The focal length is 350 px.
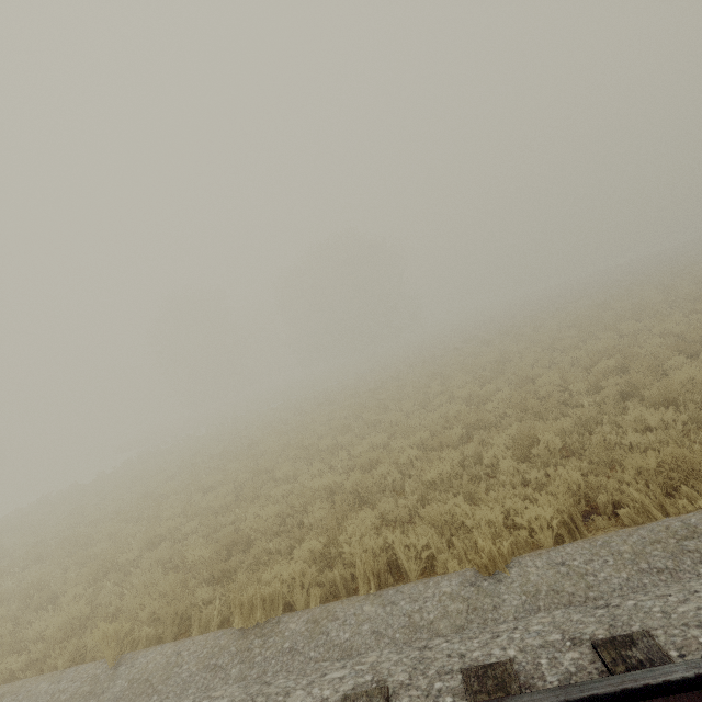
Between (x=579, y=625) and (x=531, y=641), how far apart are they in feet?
1.44

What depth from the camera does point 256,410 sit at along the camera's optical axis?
29109 mm

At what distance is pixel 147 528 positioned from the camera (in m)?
10.2

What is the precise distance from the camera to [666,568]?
11.3 ft

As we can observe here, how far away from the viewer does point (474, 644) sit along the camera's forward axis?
128 inches

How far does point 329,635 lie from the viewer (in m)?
4.08

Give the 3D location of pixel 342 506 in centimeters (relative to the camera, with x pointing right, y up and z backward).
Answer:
(-17, -318, -718)

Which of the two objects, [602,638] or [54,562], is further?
[54,562]

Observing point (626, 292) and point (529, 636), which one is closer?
point (529, 636)

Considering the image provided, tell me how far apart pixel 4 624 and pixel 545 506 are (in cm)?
1053

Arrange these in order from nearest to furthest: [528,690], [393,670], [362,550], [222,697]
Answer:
[528,690], [393,670], [222,697], [362,550]

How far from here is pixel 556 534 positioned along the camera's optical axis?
4715mm

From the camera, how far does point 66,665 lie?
5.62 meters

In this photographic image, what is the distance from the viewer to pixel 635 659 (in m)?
2.61

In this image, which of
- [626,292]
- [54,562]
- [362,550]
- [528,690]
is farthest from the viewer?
[626,292]

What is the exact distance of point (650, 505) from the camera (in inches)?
171

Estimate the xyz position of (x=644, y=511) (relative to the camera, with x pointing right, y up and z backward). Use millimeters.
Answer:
(3752, -2055, -4488)

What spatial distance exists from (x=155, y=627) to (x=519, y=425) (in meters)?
8.26

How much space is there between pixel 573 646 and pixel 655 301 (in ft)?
64.6

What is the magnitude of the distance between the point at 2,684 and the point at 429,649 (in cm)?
704

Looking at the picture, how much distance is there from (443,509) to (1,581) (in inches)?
530

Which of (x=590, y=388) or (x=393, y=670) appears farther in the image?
(x=590, y=388)
